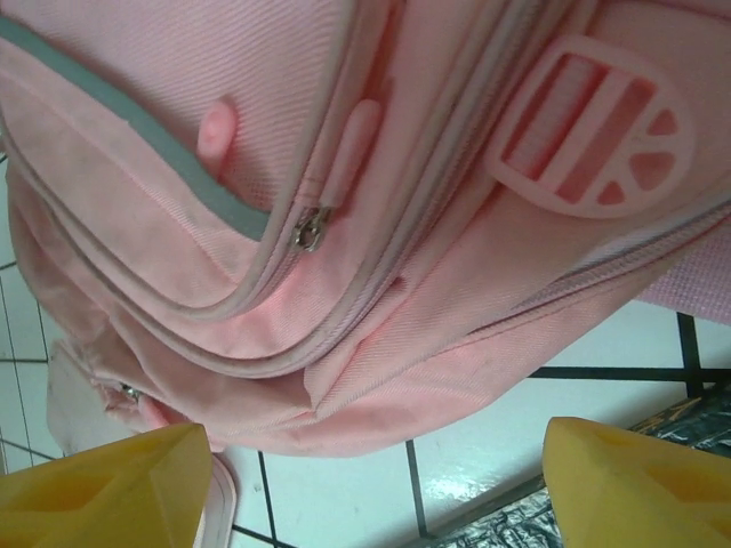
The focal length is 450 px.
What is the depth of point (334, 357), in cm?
14.1
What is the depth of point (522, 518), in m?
0.16
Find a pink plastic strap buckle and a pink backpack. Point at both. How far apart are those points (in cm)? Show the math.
Pink plastic strap buckle: pixel (592, 142), depth ≈ 9.2 cm
Pink backpack: pixel (311, 223), depth ≈ 12.7 cm
Gap in the image plane ≈ 6.3 cm
Depth gap = 12.7 − 9.2 = 3.5 cm
Distance = √(gap in the image plane² + depth gap²) = √(6.3² + 3.5²) = 7.2 cm
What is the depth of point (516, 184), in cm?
10.3
